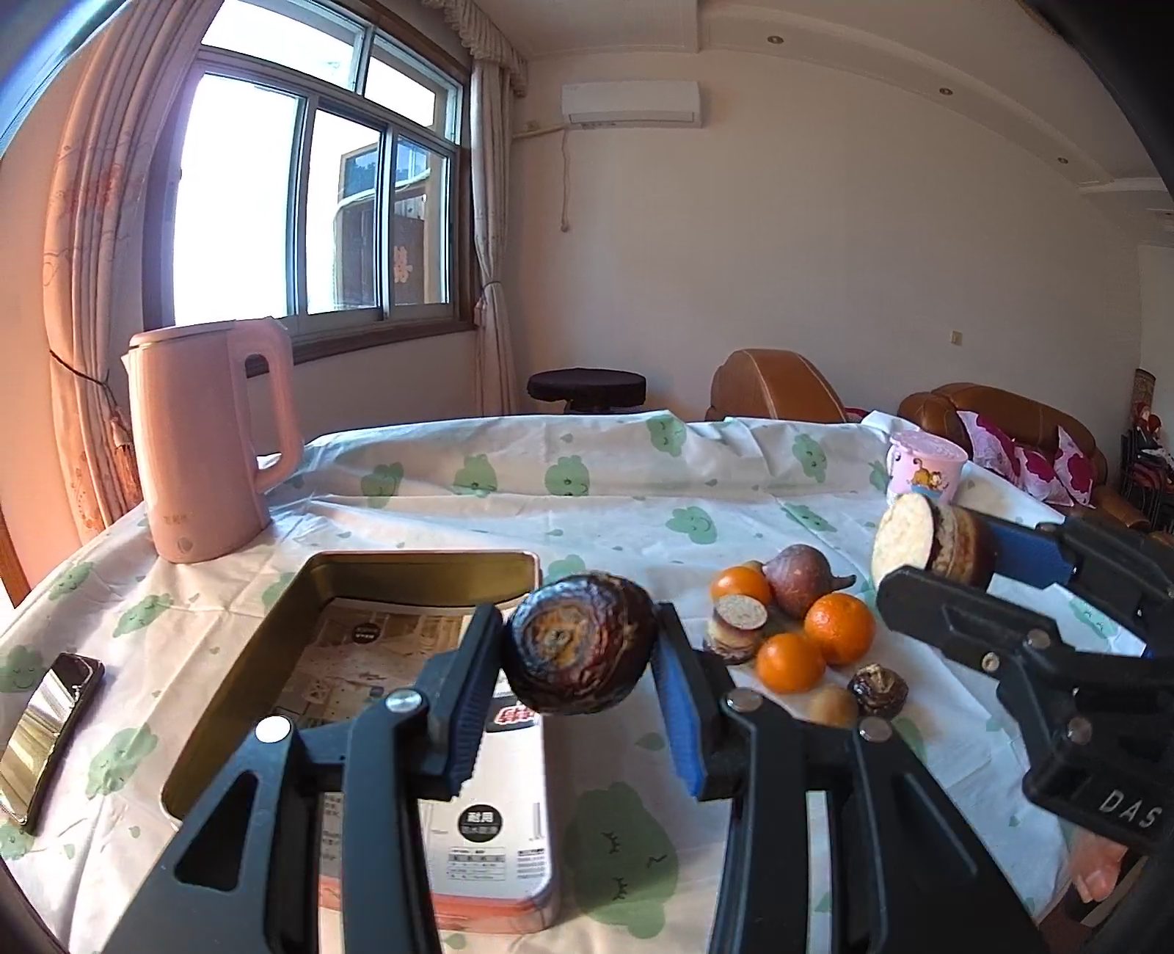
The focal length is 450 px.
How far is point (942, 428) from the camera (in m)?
1.81
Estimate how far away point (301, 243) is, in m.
1.10
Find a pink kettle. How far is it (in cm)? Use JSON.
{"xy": [202, 475], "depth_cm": 30.0}
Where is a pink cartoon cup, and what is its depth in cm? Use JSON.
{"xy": [923, 461], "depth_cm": 37.5}
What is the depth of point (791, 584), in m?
0.26
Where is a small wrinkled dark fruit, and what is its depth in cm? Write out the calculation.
Pixel: (577, 647)
Opposite edges: (502, 647), (654, 640)
Apparent size = √((654 - 502)² + (647 - 640)²) = 152 px
Real size ≈ 3.7 cm
Distance from the camera = focal length · real size / apparent size = 450 · 3.7 / 152 = 11.0 cm
